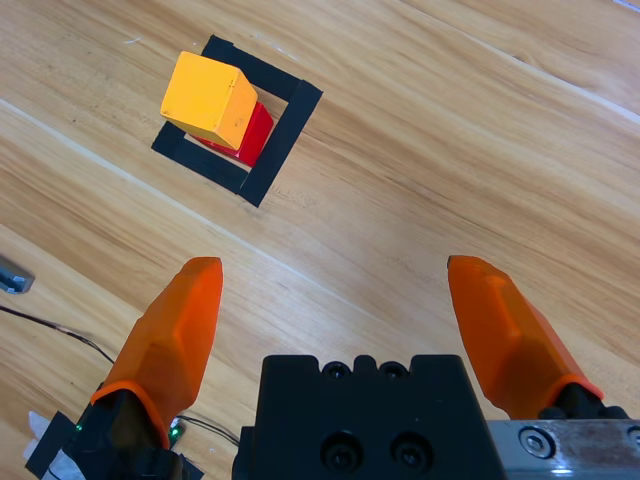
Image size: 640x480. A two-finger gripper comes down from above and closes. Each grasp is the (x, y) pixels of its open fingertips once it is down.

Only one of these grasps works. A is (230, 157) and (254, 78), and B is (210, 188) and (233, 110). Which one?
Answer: A

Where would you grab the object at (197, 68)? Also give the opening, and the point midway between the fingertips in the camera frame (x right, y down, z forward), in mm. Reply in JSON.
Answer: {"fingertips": [[200, 172], [239, 48]], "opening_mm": 85, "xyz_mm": [-66, -90, 256]}

